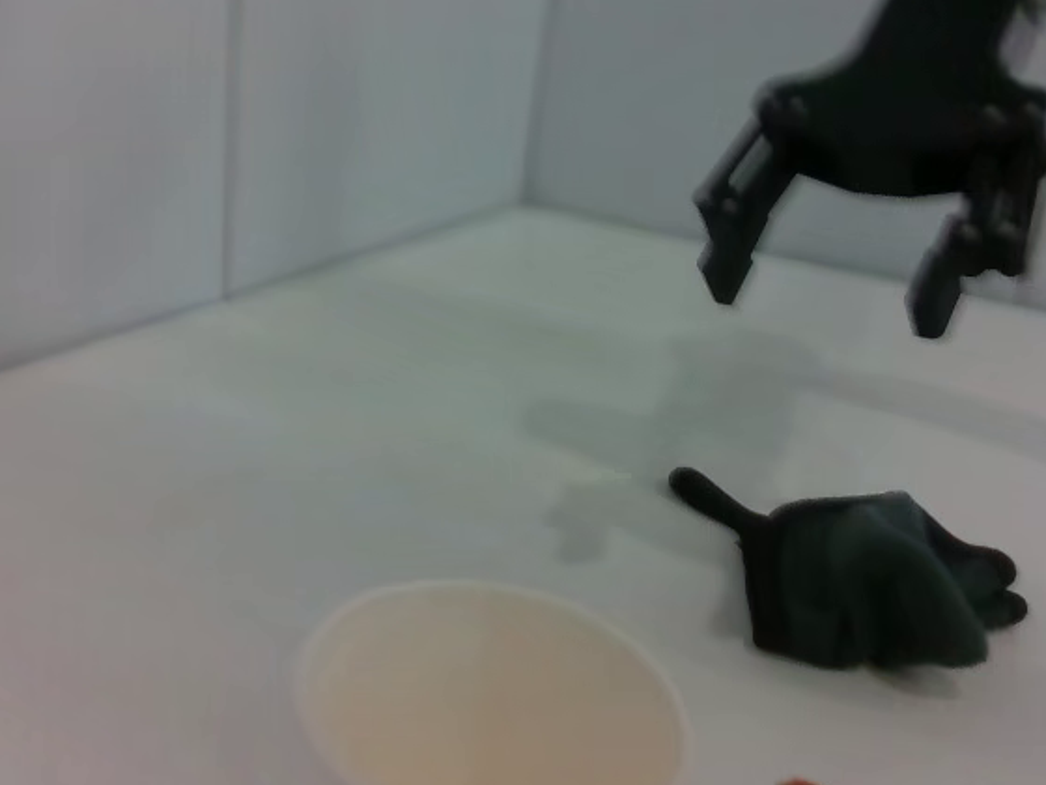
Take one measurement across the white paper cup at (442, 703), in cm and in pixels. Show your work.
Physical size ≈ 11.5 cm
Endpoints: (296, 703), (678, 703)
Size in pixels = 678 − 296 = 382 px
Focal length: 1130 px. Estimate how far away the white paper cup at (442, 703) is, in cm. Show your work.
Distance from the camera = focal length × physical size ÷ size in pixels = 1130 × 11.5 ÷ 382 = 34.0 cm
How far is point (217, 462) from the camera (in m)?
0.46
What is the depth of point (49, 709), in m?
0.31
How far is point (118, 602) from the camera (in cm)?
36.3
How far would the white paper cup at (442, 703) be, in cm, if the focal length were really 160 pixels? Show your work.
Distance from the camera = focal length × physical size ÷ size in pixels = 160 × 11.5 ÷ 382 = 4.8 cm
